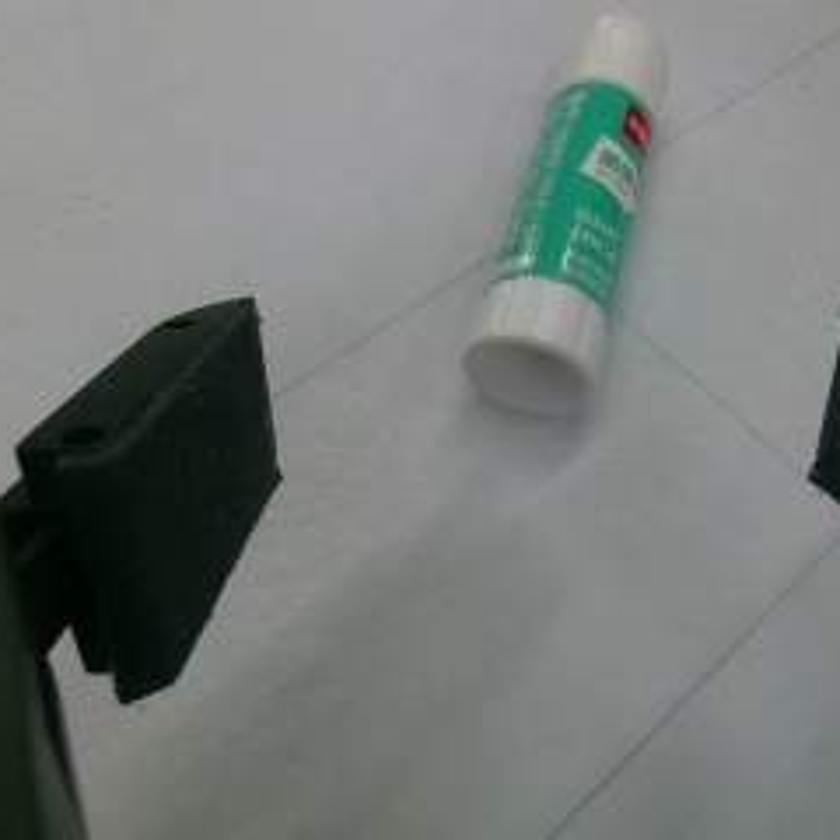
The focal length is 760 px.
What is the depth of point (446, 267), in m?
0.161
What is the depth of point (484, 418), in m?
0.143
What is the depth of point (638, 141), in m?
0.159
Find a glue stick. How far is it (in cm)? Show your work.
Position in the image: (537, 351)
Edges: (521, 195), (628, 230)
Size in the image = √((628 - 521)² + (230 - 195)²) = 113 px
Actual size ≈ 2.2 cm
Depth = focal length · actual size / size in the image = 760 · 2.2 / 113 = 14.8 cm
